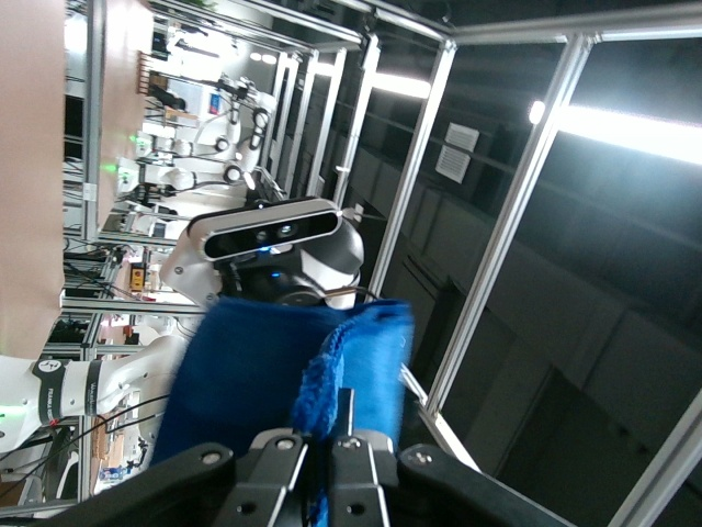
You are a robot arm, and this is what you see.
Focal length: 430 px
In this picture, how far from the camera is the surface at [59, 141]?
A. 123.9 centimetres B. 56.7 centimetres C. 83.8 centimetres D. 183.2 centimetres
A
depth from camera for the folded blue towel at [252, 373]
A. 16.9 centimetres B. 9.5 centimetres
A
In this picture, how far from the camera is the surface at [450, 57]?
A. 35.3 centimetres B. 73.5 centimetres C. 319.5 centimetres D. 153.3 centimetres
D
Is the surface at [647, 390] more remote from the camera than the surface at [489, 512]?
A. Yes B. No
A
